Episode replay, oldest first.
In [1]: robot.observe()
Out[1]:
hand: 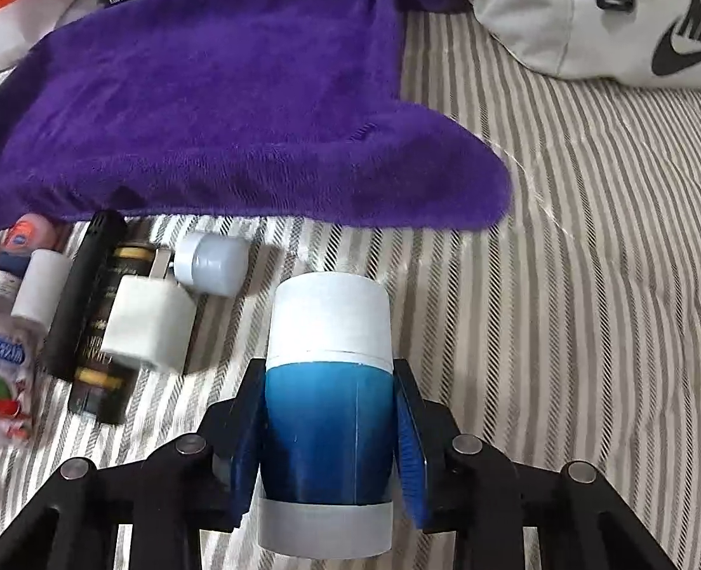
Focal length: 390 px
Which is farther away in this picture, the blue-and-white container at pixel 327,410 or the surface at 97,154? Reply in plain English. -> Of the blue-and-white container at pixel 327,410 and the surface at 97,154, the more distant from the viewpoint is the surface at 97,154.
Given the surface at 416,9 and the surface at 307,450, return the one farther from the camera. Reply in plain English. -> Between the surface at 416,9 and the surface at 307,450, the more distant from the lens is the surface at 416,9.
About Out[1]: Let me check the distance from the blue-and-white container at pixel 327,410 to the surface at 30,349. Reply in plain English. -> The direct distance between the blue-and-white container at pixel 327,410 and the surface at 30,349 works out to 14.3cm.
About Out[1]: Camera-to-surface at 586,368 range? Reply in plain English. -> The surface at 586,368 appears at a camera distance of 12.5cm.
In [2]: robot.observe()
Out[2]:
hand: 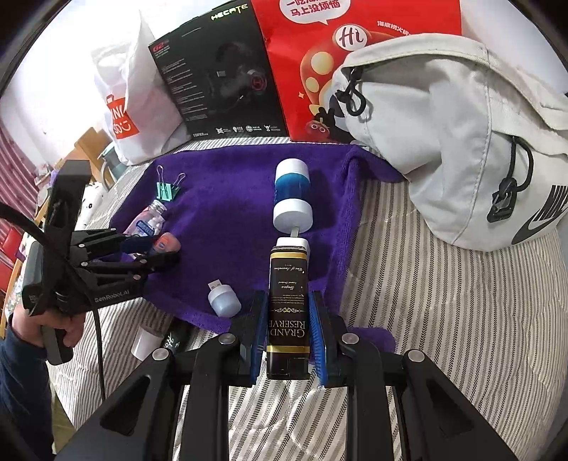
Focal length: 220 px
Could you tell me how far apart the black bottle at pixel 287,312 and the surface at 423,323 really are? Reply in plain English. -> The estimated distance from the surface at 423,323 to the black bottle at pixel 287,312 is 12.0cm.
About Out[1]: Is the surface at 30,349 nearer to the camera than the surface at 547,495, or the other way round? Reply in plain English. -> Between the surface at 547,495 and the surface at 30,349, the one more in the foreground is the surface at 547,495.
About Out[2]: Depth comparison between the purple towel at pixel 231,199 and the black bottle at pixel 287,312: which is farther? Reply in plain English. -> As for the purple towel at pixel 231,199 and the black bottle at pixel 287,312, the farther away is the purple towel.
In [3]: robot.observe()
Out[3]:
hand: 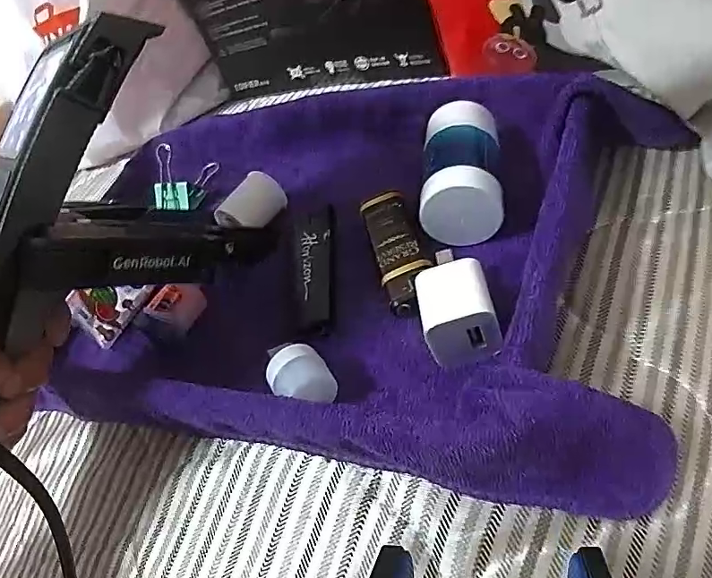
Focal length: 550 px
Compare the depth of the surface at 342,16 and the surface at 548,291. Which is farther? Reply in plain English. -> Depth comparison of the surface at 342,16 and the surface at 548,291: the farther is the surface at 342,16.
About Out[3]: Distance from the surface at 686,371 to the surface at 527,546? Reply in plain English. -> The estimated distance from the surface at 686,371 to the surface at 527,546 is 8.7cm.
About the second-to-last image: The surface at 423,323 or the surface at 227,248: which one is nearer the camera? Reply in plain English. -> Checking the surface at 423,323 against the surface at 227,248, the one with less depth is the surface at 423,323.
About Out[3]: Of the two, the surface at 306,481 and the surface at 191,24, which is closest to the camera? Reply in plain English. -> Looking at the surface at 306,481 and the surface at 191,24, what sits nearer the lens is the surface at 306,481.
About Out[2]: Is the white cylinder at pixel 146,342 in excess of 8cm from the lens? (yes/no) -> yes
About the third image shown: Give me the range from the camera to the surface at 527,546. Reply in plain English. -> The surface at 527,546 appears at a camera distance of 15.4cm.
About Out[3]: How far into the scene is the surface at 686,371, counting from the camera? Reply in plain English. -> The distance from the camera to the surface at 686,371 is 17.2cm.
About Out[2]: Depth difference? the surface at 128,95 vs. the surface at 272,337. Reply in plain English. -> Relative to the camera, the surface at 128,95 is deeper than the surface at 272,337 by 13.1cm.
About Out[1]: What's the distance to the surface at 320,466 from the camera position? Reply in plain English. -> The z-distance from the camera to the surface at 320,466 is 8.6cm.
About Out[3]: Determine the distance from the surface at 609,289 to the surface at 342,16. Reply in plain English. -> The 3D distance between the surface at 609,289 and the surface at 342,16 comes to 28.7cm.
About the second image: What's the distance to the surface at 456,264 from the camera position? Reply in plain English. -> The surface at 456,264 lies at roughly 16.3cm from the camera.
